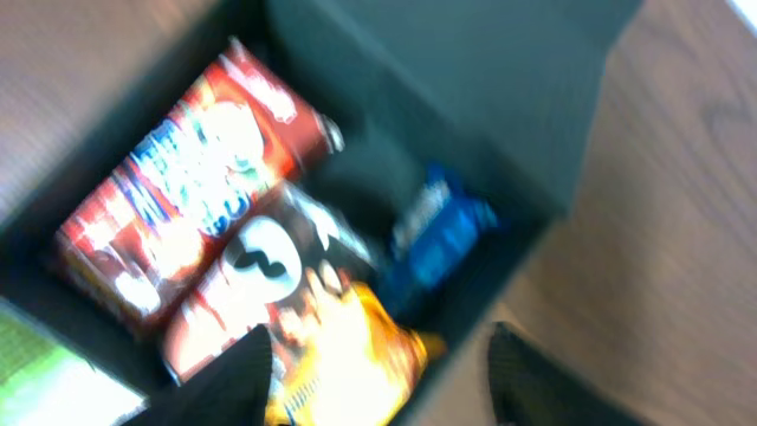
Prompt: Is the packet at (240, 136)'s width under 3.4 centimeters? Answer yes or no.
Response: no

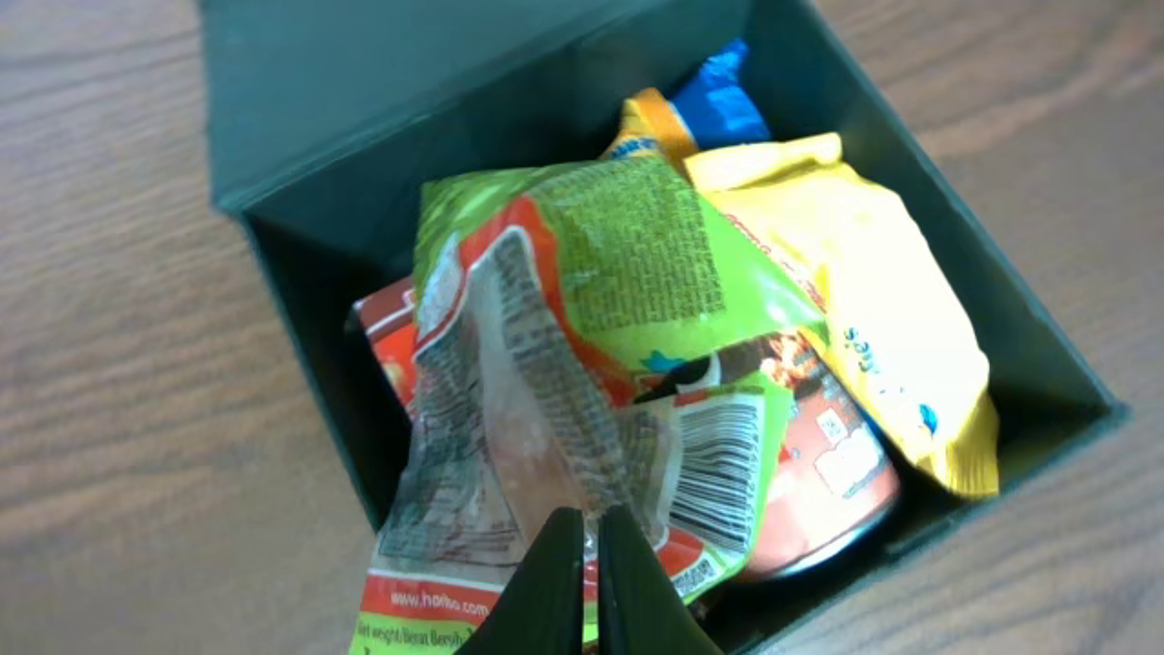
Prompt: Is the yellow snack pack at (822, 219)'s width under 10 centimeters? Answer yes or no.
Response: yes

